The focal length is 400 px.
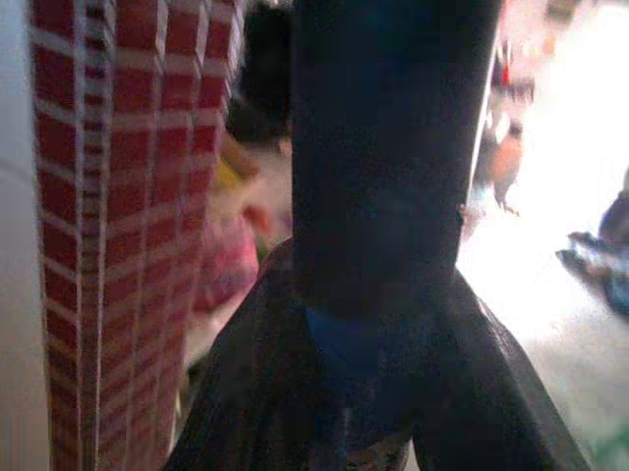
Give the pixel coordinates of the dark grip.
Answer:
(378, 167)

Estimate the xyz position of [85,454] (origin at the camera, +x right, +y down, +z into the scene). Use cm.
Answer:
(-26.2, 25.6, 46.0)

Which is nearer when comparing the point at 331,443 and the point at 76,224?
the point at 331,443

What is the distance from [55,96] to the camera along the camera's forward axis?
0.911ft

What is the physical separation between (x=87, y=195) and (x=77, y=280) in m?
0.08

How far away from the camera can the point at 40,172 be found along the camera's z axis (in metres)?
0.31

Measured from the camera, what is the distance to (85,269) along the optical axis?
0.34m

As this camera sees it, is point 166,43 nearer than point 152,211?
Yes

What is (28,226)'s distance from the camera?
1.233 ft

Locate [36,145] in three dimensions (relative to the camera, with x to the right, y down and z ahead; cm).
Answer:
(-21.2, -6.6, 30.7)

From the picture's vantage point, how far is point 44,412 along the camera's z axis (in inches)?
19.23

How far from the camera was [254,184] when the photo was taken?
991mm

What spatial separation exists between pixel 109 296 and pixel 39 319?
0.357 ft

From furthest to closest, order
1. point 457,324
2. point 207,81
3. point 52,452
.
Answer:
point 52,452 → point 207,81 → point 457,324

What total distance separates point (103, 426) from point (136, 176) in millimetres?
315

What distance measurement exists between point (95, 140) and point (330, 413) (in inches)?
11.61

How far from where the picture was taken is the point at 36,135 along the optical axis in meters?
0.30

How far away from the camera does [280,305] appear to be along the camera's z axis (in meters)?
0.07
